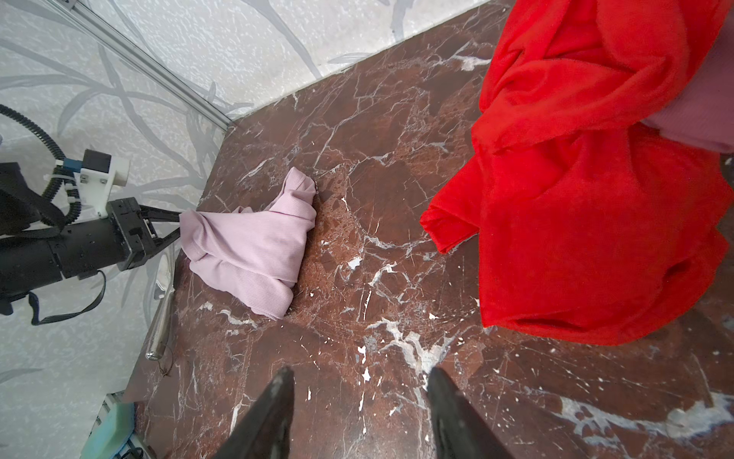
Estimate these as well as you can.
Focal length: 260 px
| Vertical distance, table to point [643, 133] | 0.056 metres |
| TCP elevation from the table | 0.183 metres |
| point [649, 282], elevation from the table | 0.026 metres |
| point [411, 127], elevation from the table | 0.000 metres |
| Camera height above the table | 0.272 metres |
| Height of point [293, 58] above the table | 0.041 metres |
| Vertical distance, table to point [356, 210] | 0.000 metres |
